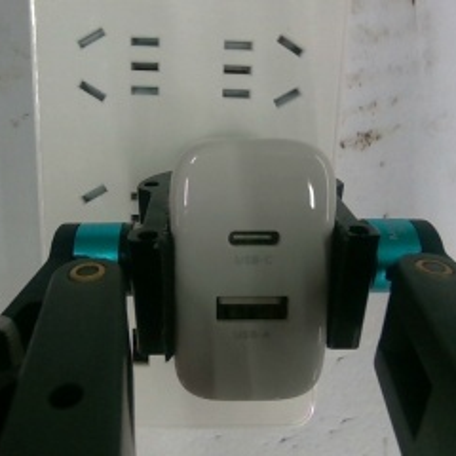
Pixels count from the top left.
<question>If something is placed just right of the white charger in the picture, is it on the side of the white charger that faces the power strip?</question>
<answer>no</answer>
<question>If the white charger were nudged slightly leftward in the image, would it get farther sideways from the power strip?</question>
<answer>no</answer>
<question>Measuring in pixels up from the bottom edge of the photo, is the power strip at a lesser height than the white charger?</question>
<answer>no</answer>
